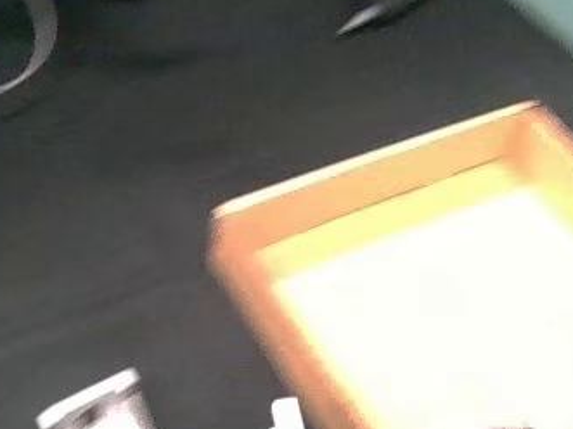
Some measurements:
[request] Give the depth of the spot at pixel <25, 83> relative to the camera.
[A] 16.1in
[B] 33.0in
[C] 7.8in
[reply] [A] 16.1in
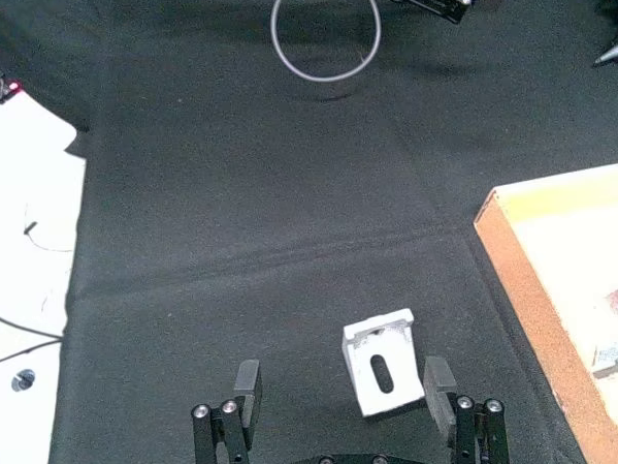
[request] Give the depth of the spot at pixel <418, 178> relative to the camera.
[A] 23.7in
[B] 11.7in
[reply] [B] 11.7in
